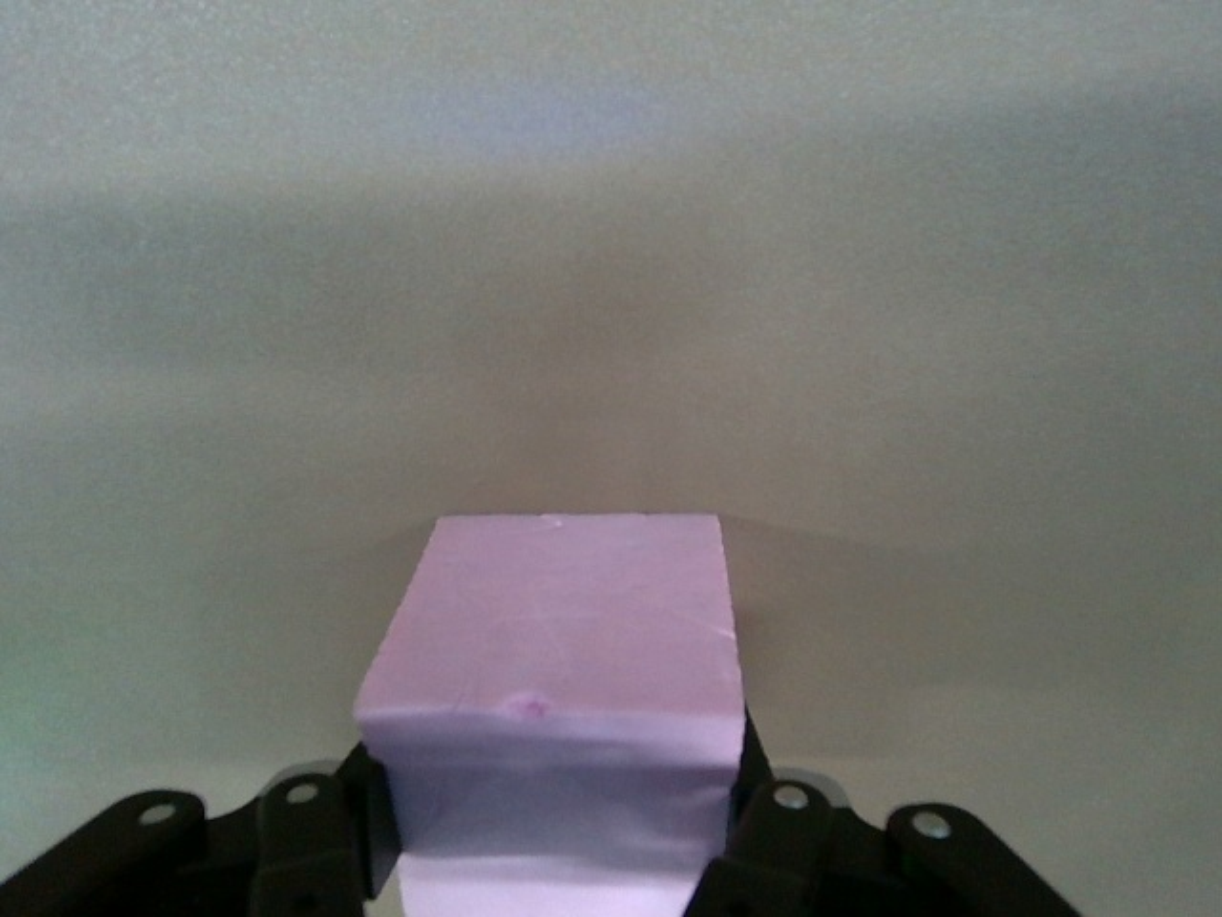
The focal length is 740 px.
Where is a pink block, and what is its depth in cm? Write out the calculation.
Location: (548, 705)
Endpoints: (358, 716), (743, 716)
Span in pixels = 743 - 358 = 385 px
True span ~ 6.0 cm
Depth = focal length * true span / span in pixels = 740 * 6.0 / 385 = 11.5 cm
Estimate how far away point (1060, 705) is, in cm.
18.1
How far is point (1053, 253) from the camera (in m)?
0.130
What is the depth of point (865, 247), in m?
0.131
